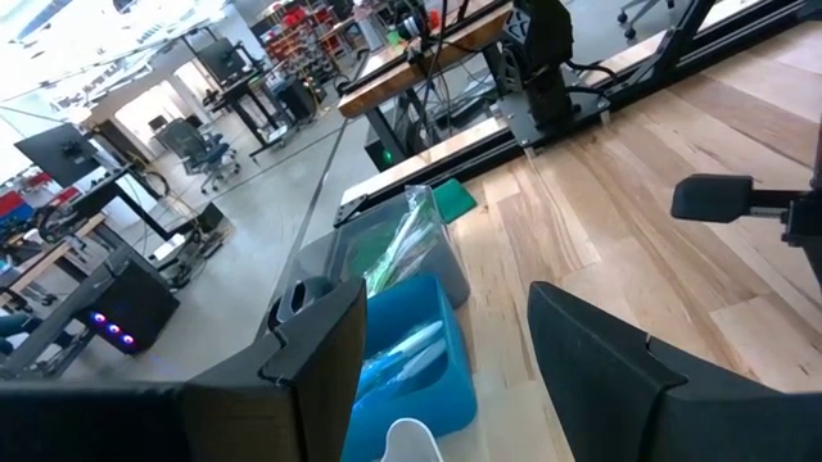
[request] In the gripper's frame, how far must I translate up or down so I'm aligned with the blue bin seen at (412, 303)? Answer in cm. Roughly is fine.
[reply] down: 15
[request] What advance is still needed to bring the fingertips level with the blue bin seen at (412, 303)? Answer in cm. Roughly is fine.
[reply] 26
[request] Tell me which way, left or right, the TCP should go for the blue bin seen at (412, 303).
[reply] left
